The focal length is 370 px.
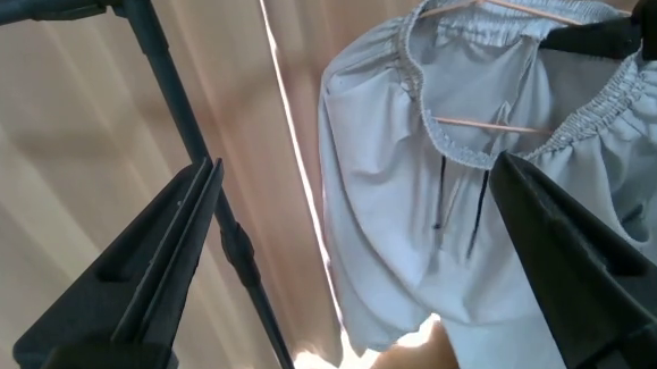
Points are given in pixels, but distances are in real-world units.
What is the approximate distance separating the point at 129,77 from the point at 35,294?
1.497ft

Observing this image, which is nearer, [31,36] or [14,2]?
[14,2]

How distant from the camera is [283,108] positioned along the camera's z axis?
1.976 feet

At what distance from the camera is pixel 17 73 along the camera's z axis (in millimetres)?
473

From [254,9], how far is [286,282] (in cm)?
60.9

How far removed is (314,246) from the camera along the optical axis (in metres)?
0.808

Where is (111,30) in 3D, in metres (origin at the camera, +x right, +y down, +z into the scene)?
(-0.283, -0.202, 0.475)

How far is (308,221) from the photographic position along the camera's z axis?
29.99 inches

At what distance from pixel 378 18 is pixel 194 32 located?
0.924ft

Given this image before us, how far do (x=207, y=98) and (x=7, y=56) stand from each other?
0.818 ft

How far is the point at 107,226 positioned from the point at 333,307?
1.864ft

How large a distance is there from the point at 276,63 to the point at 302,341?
0.814 metres

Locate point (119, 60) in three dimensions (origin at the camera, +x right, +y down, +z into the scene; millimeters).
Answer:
(-285, -169, 498)

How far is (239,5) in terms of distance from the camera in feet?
1.661

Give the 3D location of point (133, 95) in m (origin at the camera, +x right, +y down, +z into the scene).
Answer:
(-0.279, -0.127, 0.523)

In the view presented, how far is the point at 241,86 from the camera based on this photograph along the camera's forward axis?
0.579 meters

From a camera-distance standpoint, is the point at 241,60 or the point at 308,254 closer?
the point at 241,60

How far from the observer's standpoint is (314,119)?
0.624m

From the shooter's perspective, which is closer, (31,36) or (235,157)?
(31,36)

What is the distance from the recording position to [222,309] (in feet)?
2.794

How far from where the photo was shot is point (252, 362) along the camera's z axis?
102.0 cm

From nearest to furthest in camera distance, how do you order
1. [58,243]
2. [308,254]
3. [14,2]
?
[14,2], [58,243], [308,254]

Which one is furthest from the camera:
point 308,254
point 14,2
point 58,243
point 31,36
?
point 308,254
